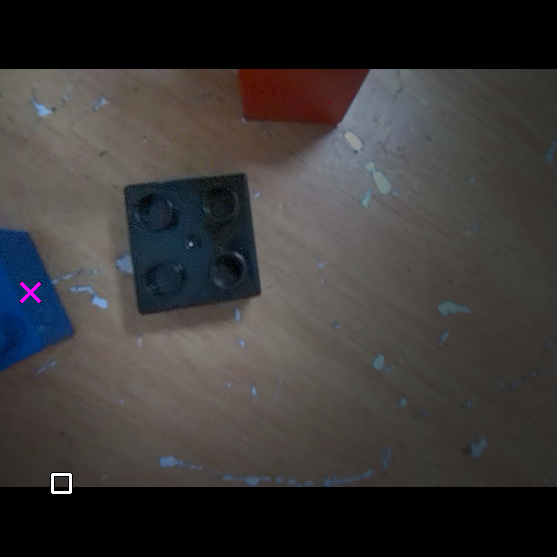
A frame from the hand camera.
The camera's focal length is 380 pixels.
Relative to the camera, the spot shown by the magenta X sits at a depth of 10.6 cm.
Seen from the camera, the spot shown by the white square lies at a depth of 12.0 cm.
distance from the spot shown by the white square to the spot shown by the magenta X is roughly 5.2 cm
